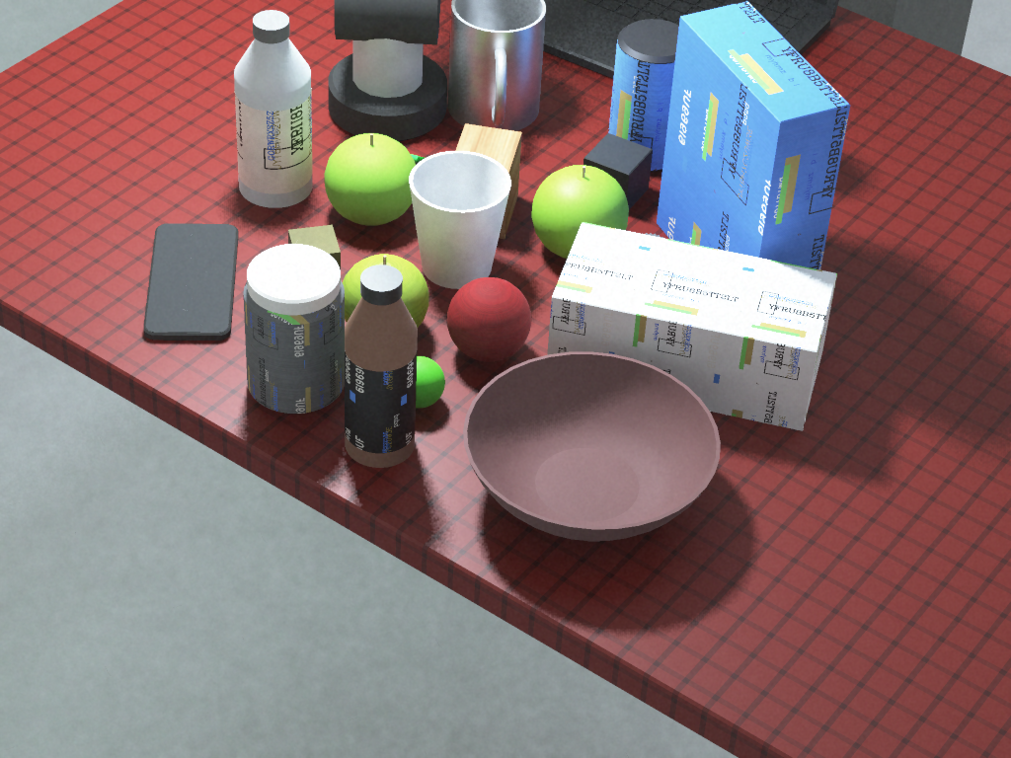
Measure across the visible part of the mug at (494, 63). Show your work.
Physical size ≈ 8.1 cm
Opposite edges: (449, 62), (541, 66)
Size in pixels = √((541 − 449)² + (66 − 62)²) = 92 px
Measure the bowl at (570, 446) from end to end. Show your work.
Physical size ≈ 18.8 cm
Opposite edges: (464, 446), (720, 446)
Size in pixels = 720 − 464 = 256 px
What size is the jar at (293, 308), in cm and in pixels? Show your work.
Physical size ≈ 13.0 cm
Opposite edges: (293, 244), (293, 413)
Size in pixels = 413 − 244 = 169 px
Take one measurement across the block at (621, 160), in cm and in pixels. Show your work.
Physical size ≈ 5.8 cm
Opposite edges: (600, 140), (648, 186)
Size in pixels = √((648 − 600)² + (186 − 140)²) = 66 px
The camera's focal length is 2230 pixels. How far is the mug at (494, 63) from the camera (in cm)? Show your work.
Depth = focal length × physical size ÷ size in pixels = 2230 × 8.1 ÷ 92 = 196.3 cm
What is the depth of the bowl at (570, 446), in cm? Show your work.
Depth = focal length × physical size ÷ size in pixels = 2230 × 18.8 ÷ 256 = 163.8 cm
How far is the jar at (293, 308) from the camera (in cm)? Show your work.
Depth = focal length × physical size ÷ size in pixels = 2230 × 13.0 ÷ 169 = 171.5 cm
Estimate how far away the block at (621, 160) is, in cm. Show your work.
Depth = focal length × physical size ÷ size in pixels = 2230 × 5.8 ÷ 66 = 196.0 cm
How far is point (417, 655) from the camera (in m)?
2.712
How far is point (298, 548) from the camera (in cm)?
283.6
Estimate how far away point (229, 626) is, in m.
2.733
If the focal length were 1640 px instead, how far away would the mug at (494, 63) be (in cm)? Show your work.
Depth = focal length × physical size ÷ size in pixels = 1640 × 8.1 ÷ 92 = 144.4 cm
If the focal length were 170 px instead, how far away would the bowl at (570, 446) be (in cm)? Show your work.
Depth = focal length × physical size ÷ size in pixels = 170 × 18.8 ÷ 256 = 12.5 cm
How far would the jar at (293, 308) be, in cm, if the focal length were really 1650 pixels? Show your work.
Depth = focal length × physical size ÷ size in pixels = 1650 × 13.0 ÷ 169 = 126.9 cm
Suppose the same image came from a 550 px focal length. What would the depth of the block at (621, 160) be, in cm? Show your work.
Depth = focal length × physical size ÷ size in pixels = 550 × 5.8 ÷ 66 = 48.3 cm
